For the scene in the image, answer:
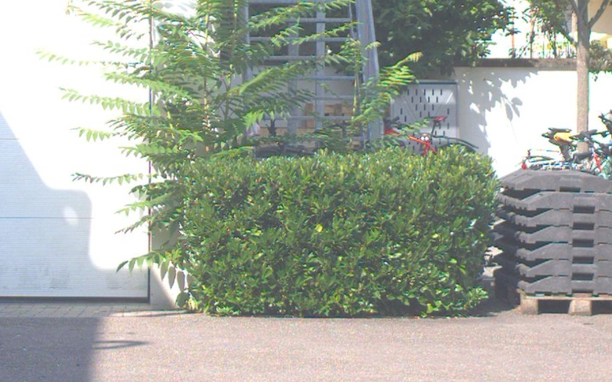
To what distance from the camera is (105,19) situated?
18038 millimetres

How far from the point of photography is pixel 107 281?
60.3 feet

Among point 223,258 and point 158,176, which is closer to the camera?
point 223,258

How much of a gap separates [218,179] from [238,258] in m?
0.55

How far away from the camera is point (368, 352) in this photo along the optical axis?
13920 millimetres

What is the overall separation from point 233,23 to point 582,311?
336 cm

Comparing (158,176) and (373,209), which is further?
(158,176)

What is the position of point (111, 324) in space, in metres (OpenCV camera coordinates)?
(-1.25, 0.85, 15.12)

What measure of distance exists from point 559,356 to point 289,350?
5.41ft

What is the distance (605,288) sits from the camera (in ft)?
53.3

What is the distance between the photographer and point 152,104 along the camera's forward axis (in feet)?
59.7

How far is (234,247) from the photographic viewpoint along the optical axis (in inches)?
619

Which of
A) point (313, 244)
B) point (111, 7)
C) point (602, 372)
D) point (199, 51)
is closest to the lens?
point (602, 372)

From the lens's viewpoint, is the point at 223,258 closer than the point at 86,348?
No

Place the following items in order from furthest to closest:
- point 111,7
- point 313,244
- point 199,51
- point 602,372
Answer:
point 111,7 → point 199,51 → point 313,244 → point 602,372

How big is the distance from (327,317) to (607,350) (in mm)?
2142

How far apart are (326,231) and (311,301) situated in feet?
1.62

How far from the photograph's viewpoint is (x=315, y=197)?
1566 centimetres

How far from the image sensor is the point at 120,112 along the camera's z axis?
18.3 meters

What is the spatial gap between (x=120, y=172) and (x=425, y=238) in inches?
137

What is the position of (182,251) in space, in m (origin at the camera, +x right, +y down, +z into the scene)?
(-0.90, 0.44, 17.17)

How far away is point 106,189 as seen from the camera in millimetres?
18346

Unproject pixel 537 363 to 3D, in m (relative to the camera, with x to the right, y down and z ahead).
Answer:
(1.33, 0.99, 13.69)
